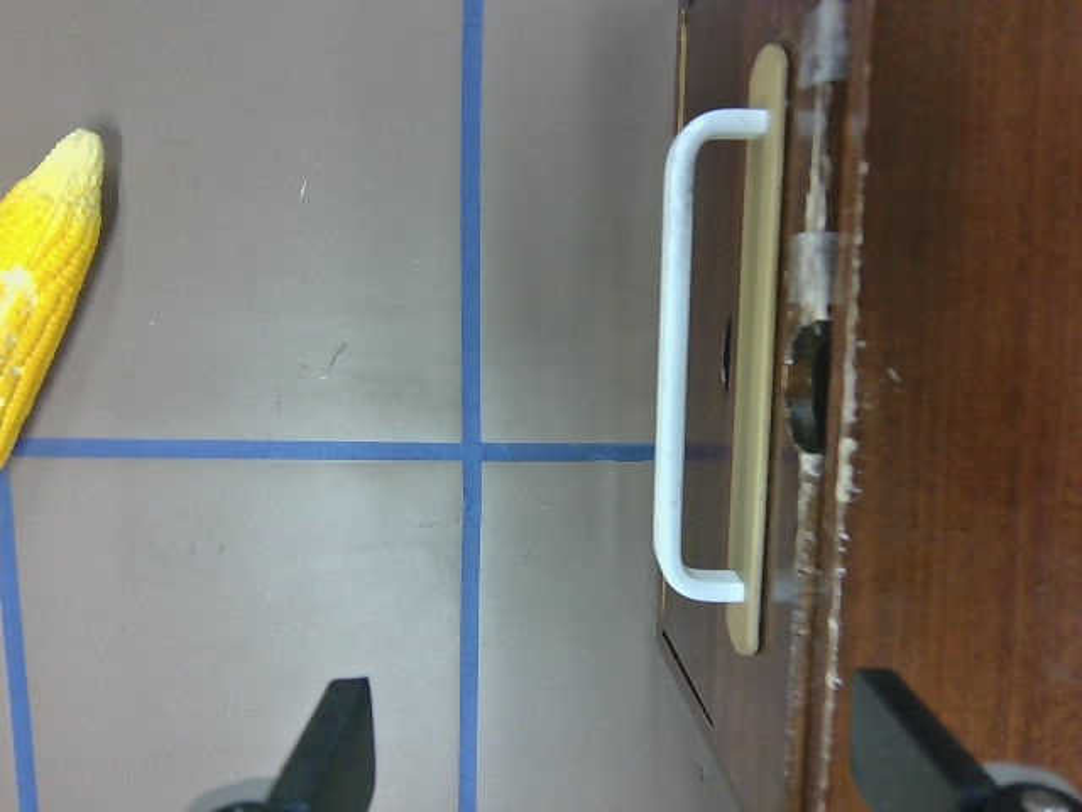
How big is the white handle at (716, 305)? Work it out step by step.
Real span: about 16.5 cm
Opposite edges: (703, 599), (725, 111)
Span in pixels = sqrt((725 - 703)^2 + (599 - 111)^2) = 488 px
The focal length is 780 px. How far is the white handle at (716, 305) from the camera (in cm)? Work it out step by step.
Depth = focal length * real span / span in pixels = 780 * 16.5 / 488 = 26.4 cm
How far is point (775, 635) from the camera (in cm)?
25.8
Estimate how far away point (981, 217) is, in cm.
21.3
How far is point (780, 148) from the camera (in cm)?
24.3
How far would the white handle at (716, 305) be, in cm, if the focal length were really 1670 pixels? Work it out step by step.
Depth = focal length * real span / span in pixels = 1670 * 16.5 / 488 = 56.5 cm
